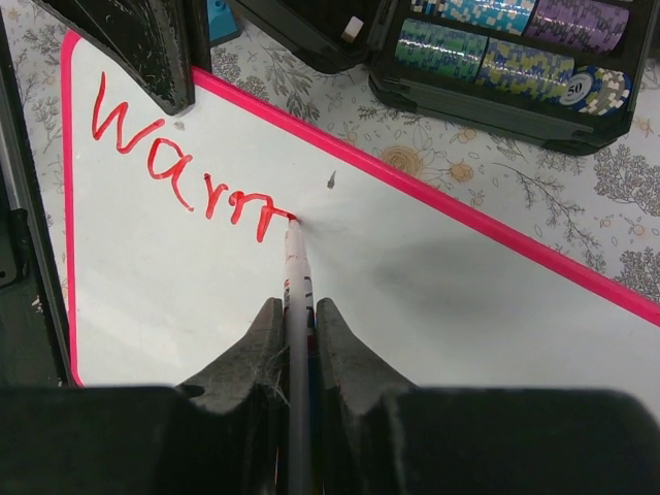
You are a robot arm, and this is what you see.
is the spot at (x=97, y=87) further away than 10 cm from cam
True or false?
True.
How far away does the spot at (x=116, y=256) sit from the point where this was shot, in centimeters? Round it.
26 cm.
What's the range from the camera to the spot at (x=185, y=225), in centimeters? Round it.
22 cm.
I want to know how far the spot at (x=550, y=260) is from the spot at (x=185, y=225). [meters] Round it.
0.16 m.
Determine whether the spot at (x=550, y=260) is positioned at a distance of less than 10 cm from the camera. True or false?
False.
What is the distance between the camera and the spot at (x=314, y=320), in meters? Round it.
0.12 m.
